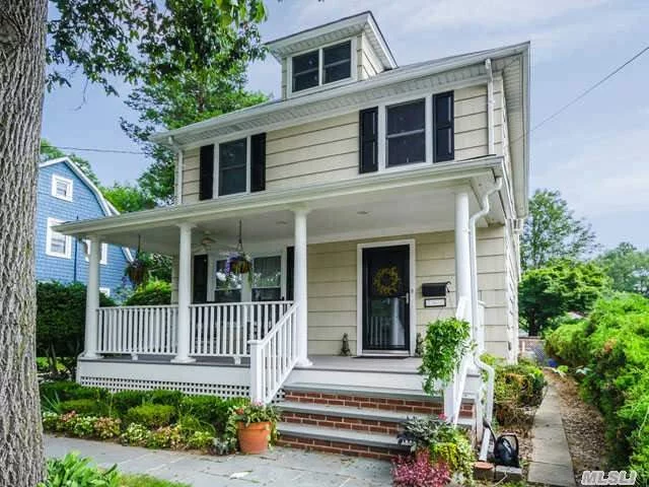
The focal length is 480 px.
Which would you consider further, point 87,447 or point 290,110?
point 290,110

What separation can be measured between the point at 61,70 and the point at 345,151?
14.6 ft

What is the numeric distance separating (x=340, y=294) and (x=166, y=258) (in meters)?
14.9

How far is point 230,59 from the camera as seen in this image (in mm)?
6730

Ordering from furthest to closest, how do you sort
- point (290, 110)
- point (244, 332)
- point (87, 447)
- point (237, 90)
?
point (237, 90) > point (290, 110) > point (244, 332) > point (87, 447)

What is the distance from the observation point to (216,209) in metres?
7.06

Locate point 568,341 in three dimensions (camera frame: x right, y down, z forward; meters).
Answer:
(5.65, 2.27, 11.20)

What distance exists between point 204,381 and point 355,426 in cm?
255

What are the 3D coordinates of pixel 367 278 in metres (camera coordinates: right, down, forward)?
(0.75, 0.61, 8.43)

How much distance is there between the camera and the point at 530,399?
23.2 feet

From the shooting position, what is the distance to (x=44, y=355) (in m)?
9.45

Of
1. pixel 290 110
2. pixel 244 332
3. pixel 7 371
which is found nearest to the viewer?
pixel 7 371

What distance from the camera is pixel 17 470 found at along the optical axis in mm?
2893

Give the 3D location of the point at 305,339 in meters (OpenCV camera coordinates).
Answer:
(-0.25, 1.27, 6.42)

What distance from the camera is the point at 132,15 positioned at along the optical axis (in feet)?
21.2

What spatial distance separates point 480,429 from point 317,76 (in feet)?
22.6

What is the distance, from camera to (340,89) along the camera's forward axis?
8234mm

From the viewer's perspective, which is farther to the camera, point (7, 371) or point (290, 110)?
point (290, 110)

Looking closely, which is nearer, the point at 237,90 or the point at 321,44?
the point at 321,44

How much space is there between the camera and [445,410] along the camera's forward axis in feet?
15.4

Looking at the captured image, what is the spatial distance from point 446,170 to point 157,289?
1149cm

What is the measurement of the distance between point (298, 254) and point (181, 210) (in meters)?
2.10

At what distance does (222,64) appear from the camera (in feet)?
22.0
